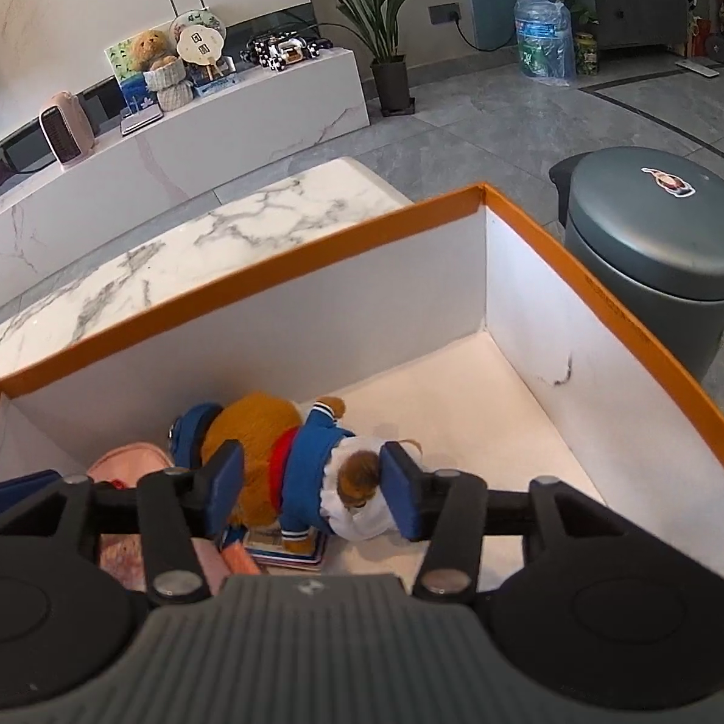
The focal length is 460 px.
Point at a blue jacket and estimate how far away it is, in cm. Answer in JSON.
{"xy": [319, 436], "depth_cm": 19.7}
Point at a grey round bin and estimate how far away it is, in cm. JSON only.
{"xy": [664, 233], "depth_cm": 32.2}
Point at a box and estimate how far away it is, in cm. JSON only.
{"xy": [458, 332], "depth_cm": 28.5}
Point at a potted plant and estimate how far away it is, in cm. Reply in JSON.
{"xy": [369, 8], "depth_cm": 129.6}
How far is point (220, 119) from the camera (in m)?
1.324
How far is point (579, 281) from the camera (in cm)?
16.7
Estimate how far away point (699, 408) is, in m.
0.113
